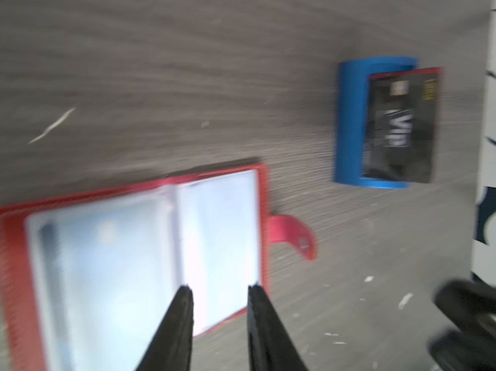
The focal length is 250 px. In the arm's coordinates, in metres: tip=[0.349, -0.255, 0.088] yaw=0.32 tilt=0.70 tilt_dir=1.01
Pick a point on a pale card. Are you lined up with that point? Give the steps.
Pale card: pixel (98, 266)
Spot straight below the gripper: (155, 251)
Offset right in the picture ≈ -0.029 m
Offset up in the picture ≈ -0.002 m
Picture right, in the arm's axes = (cos(yaw), sin(yaw)) = (cos(0.32), sin(0.32)) = (0.949, 0.315)
Picture up, in the arm's axes = (-sin(yaw), cos(yaw)) = (-0.315, 0.949)
Move = offset right × picture right + offset up × picture up = -0.029 × (0.949, 0.315) + (-0.002) × (-0.315, 0.949) = (-0.027, -0.011) m
New position = tip + move = (0.349, -0.255) + (-0.027, -0.011) = (0.322, -0.266) m
Distance to move = √((-0.027)² + (-0.011)²) = 0.029 m
Lined up (within 0.02 m)? 0.029 ≥ 0.02, so no
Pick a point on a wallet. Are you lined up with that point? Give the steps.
Wallet: pixel (11, 254)
Spot straight below the gripper: (155, 251)
Offset right in the picture ≈ -0.065 m
Offset up in the picture ≈ 0.011 m
Picture right, in the arm's axes = (cos(yaw), sin(yaw)) = (cos(0.32), sin(0.32)) = (0.949, 0.315)
Picture up, in the arm's axes = (-sin(yaw), cos(yaw)) = (-0.315, 0.949)
Move = offset right × picture right + offset up × picture up = -0.065 × (0.949, 0.315) + 0.011 × (-0.315, 0.949) = (-0.065, -0.010) m
New position = tip + move = (0.349, -0.255) + (-0.065, -0.010) = (0.284, -0.265) m
Distance to move = √((-0.065)² + (-0.010)²) = 0.066 m
Lined up (within 0.02 m)? 0.066 ≥ 0.02, so no
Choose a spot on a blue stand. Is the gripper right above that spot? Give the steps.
Blue stand: pixel (353, 121)
Spot straight below the gripper: (155, 251)
Offset right in the picture ≈ 0.172 m
Offset up in the picture ≈ 0.077 m
Picture right, in the arm's axes = (cos(yaw), sin(yaw)) = (cos(0.32), sin(0.32)) = (0.949, 0.315)
Picture up, in the arm's axes = (-sin(yaw), cos(yaw)) = (-0.315, 0.949)
Move = offset right × picture right + offset up × picture up = 0.172 × (0.949, 0.315) + 0.077 × (-0.315, 0.949) = (0.139, 0.127) m
New position = tip + move = (0.349, -0.255) + (0.139, 0.127) = (0.488, -0.128) m
Distance to move = √(0.139² + 0.127²) = 0.188 m
Lined up (within 0.02 m)? 0.188 ≥ 0.02, so no
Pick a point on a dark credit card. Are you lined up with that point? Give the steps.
Dark credit card: pixel (401, 125)
Spot straight below the gripper: (155, 251)
Offset right in the picture ≈ 0.192 m
Offset up in the picture ≈ 0.072 m
Picture right, in the arm's axes = (cos(yaw), sin(yaw)) = (cos(0.32), sin(0.32)) = (0.949, 0.315)
Picture up, in the arm's axes = (-sin(yaw), cos(yaw)) = (-0.315, 0.949)
Move = offset right × picture right + offset up × picture up = 0.192 × (0.949, 0.315) + 0.072 × (-0.315, 0.949) = (0.160, 0.129) m
New position = tip + move = (0.349, -0.255) + (0.160, 0.129) = (0.509, -0.126) m
Distance to move = √(0.160² + 0.129²) = 0.206 m
Lined up (within 0.02 m)? 0.206 ≥ 0.02, so no
